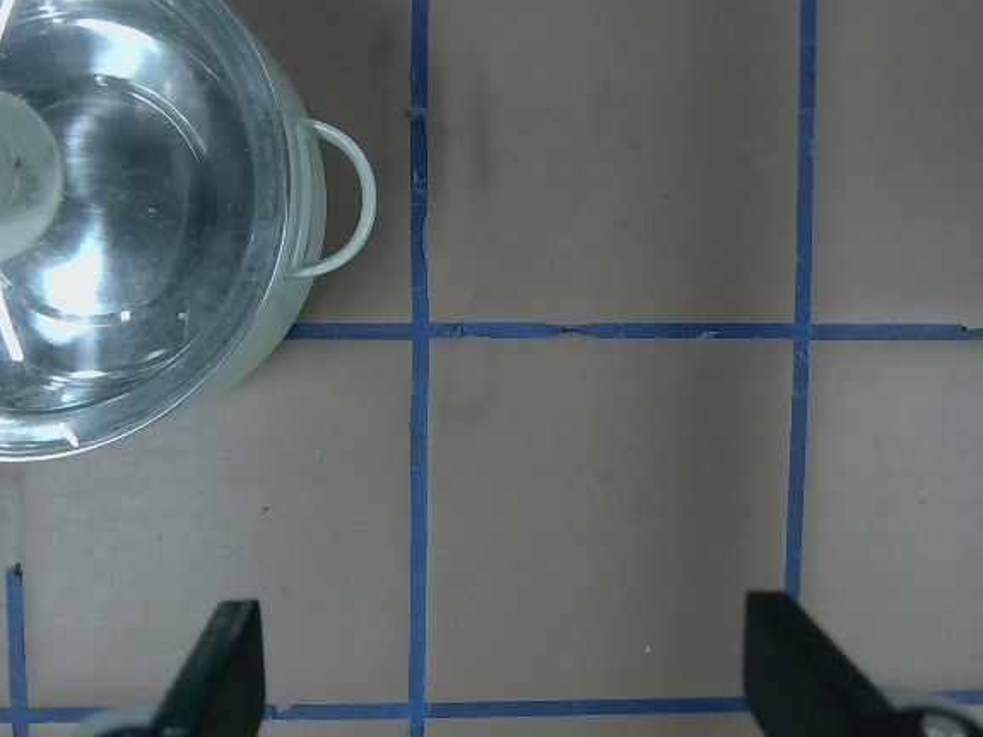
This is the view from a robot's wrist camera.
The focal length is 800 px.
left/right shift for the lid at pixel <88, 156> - left 7.8 inches
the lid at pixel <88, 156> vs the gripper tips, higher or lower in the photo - higher
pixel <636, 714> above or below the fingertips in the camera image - below
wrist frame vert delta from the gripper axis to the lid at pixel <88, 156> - up 4.6 inches
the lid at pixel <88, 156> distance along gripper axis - 10.7 inches
